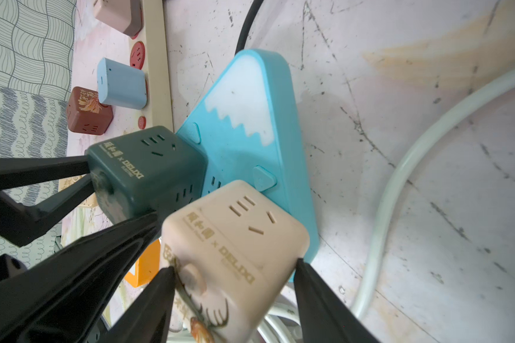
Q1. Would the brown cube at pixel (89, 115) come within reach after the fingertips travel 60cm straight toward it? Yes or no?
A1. yes

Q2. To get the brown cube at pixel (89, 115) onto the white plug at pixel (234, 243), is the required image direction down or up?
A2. down

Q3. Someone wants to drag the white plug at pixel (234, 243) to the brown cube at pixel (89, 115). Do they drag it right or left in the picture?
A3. left

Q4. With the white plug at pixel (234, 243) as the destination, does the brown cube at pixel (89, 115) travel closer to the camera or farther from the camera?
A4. closer

